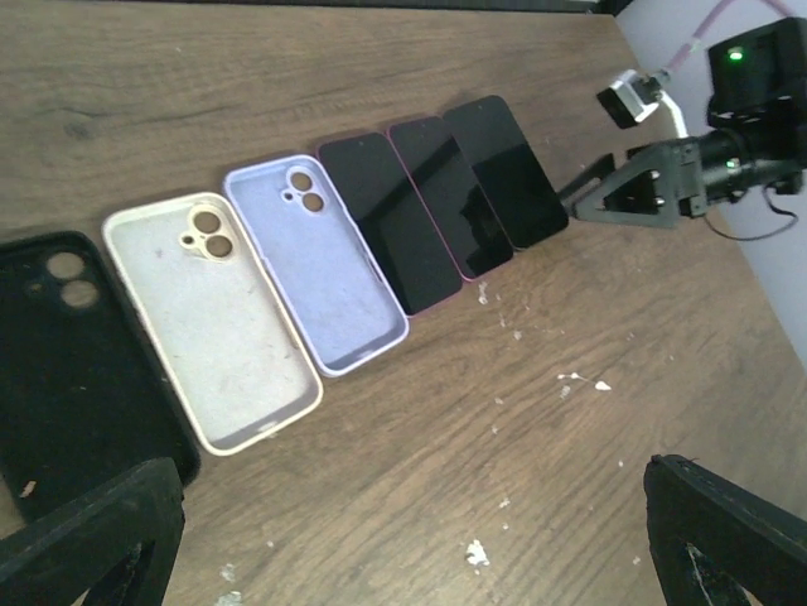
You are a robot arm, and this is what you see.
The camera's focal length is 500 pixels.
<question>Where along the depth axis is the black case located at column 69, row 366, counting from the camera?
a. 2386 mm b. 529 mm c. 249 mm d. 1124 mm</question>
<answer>c</answer>
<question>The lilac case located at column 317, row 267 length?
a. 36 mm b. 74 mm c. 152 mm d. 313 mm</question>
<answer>c</answer>
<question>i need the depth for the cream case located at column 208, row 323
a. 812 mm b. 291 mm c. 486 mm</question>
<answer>b</answer>
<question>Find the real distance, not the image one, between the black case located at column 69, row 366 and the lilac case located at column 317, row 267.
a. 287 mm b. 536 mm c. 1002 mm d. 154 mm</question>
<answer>d</answer>
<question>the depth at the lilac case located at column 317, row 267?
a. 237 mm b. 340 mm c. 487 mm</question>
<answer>b</answer>
